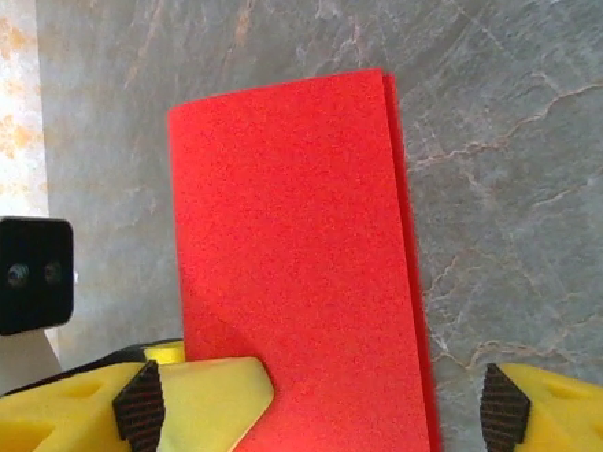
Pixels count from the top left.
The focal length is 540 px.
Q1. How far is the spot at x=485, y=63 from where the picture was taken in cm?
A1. approx. 13.8 cm

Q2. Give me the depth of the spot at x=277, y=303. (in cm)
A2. approx. 17.4 cm

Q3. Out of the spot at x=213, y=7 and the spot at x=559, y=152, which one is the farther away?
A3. the spot at x=213, y=7

